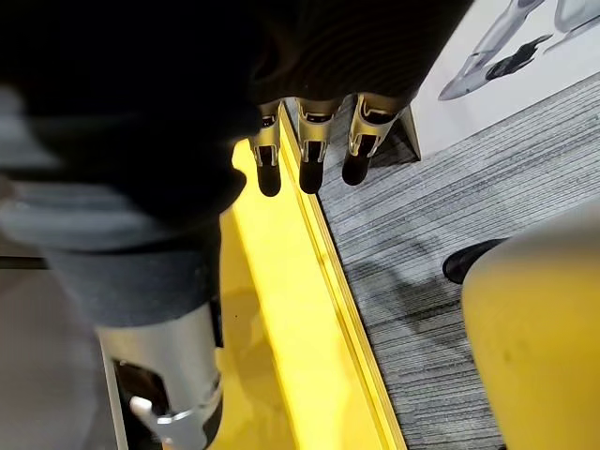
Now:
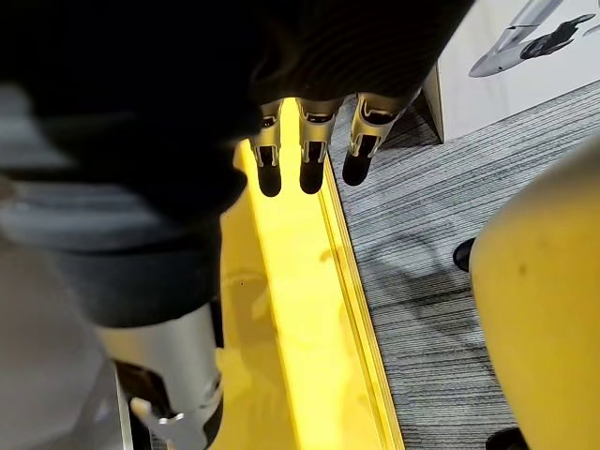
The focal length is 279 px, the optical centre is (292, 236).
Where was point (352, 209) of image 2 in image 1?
[340, 229]
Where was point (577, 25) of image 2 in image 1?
[536, 46]
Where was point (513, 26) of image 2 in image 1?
[476, 53]
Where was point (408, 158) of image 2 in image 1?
[388, 177]
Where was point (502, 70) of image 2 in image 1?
[470, 92]
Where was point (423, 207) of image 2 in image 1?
[408, 223]
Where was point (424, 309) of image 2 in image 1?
[420, 324]
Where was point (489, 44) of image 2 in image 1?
[456, 70]
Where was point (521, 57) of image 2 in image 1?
[487, 78]
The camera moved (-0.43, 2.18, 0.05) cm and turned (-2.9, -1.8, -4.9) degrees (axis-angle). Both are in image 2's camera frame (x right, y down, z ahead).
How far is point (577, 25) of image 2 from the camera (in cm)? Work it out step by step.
Same point in image 1: (536, 46)
Lens distortion: too large to triangulate
Depth ~ 27.6 cm
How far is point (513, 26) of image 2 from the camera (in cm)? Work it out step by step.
Same point in image 1: (476, 53)
Lens distortion: too large to triangulate
Depth ~ 26.6 cm
